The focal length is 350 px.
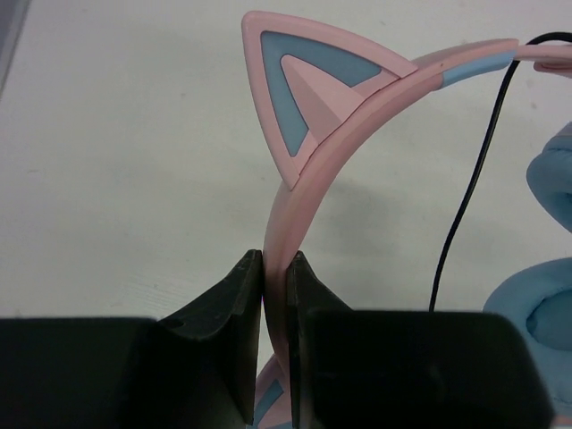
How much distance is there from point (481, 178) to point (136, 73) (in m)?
0.399

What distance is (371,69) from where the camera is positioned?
10.4 cm

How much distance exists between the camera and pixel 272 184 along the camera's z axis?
377mm

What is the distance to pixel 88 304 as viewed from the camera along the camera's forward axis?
358mm

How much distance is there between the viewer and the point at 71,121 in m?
0.364

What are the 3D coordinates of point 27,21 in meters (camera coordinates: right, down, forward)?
(-0.275, -0.208, 0.365)

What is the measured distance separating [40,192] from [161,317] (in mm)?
181

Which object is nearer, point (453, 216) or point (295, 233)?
point (295, 233)

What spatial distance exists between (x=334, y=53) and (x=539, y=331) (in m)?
0.169

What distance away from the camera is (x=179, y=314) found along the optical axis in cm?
8.0

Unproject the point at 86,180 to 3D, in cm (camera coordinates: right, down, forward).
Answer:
(-21.2, -4.1, 36.3)

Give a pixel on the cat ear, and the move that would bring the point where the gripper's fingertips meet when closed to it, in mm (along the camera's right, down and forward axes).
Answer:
[304, 85], offset (11, -57, -44)

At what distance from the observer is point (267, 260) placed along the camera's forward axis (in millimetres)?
124

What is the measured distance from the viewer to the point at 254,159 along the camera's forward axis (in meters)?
0.377

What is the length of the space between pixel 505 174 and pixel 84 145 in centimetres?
46.6

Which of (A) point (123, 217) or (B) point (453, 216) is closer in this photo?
(A) point (123, 217)

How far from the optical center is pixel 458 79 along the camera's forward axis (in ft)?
0.346

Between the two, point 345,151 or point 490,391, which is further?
point 345,151
